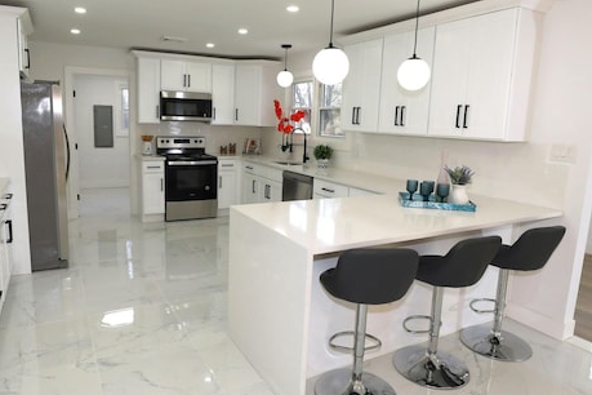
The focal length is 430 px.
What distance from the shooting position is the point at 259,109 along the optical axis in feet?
20.3

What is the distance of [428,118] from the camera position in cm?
362

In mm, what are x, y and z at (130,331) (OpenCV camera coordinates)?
(-1133, 910, 2864)

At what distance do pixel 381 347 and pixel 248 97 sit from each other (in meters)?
4.35

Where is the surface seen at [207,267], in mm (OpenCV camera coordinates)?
(-881, 685, 4147)

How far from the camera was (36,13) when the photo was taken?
3.72 m

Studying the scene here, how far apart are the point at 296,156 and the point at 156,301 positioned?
3.24m

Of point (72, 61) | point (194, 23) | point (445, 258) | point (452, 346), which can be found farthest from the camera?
point (72, 61)

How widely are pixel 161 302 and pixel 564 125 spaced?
125 inches

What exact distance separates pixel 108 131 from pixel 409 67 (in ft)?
22.3

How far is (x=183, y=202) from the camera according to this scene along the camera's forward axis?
5.80 meters

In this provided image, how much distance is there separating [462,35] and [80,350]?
11.3 ft

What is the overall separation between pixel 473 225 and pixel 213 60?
15.0 ft

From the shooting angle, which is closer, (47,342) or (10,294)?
(47,342)

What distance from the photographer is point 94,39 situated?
4922 millimetres

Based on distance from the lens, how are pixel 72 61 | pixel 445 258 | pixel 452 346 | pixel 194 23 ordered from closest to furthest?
pixel 445 258
pixel 452 346
pixel 194 23
pixel 72 61

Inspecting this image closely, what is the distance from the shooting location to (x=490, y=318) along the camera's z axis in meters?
3.39

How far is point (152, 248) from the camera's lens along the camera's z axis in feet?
15.1

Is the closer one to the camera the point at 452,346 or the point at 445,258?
the point at 445,258

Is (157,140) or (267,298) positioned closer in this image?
(267,298)

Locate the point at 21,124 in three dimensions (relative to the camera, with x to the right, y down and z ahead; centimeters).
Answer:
(-237, -63, 348)

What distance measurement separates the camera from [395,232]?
226cm

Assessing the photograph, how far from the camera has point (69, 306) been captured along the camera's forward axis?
10.3 ft
